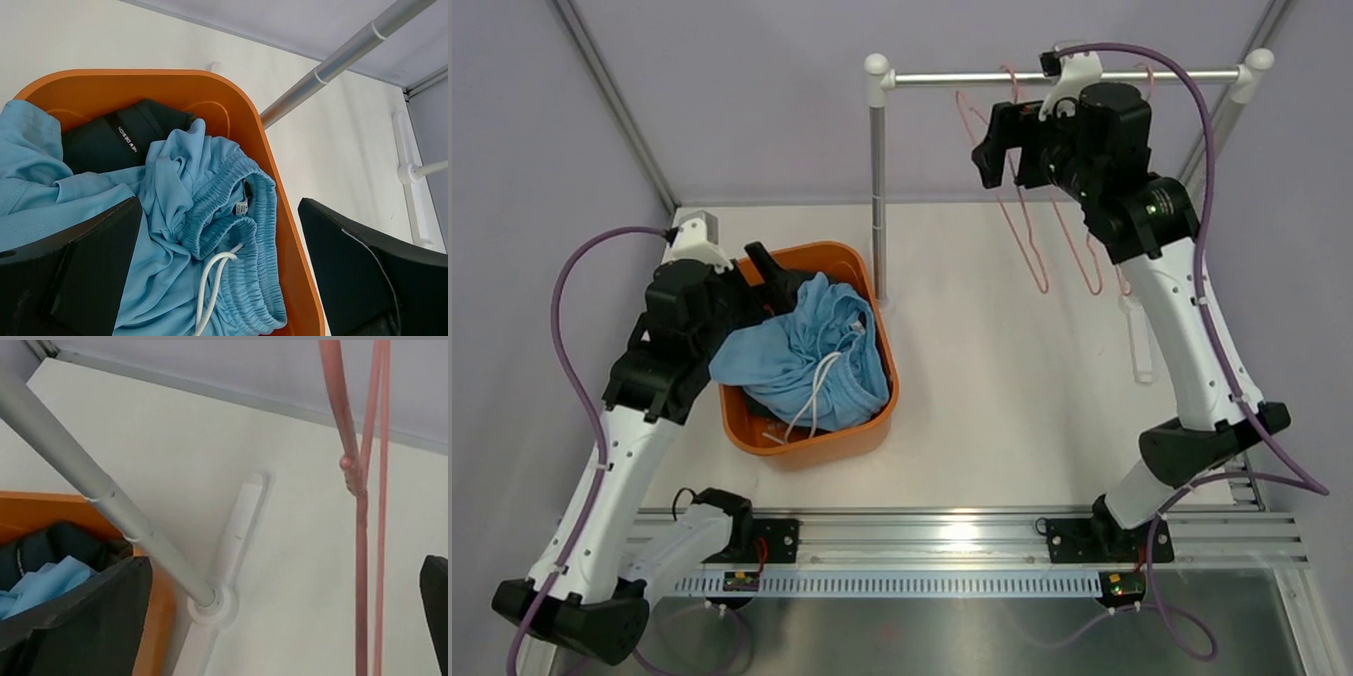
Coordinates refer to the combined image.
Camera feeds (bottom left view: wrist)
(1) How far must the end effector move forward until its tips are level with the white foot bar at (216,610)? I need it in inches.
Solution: Approximately 7.6 inches.
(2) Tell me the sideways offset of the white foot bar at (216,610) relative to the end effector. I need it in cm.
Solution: 8.3 centimeters left.
